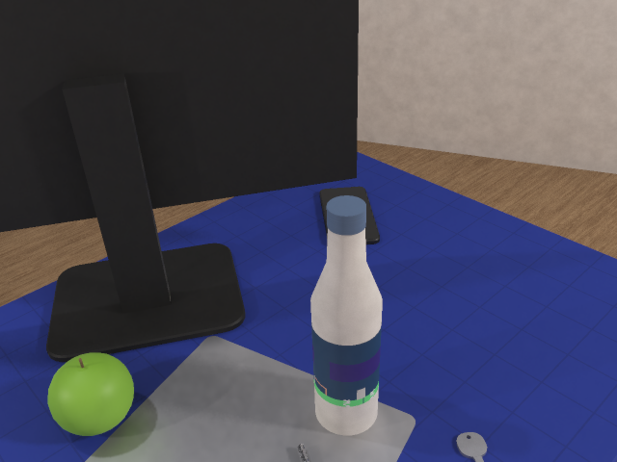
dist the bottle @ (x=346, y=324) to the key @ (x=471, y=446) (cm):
18
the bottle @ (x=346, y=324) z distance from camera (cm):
48
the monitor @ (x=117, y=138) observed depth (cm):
58
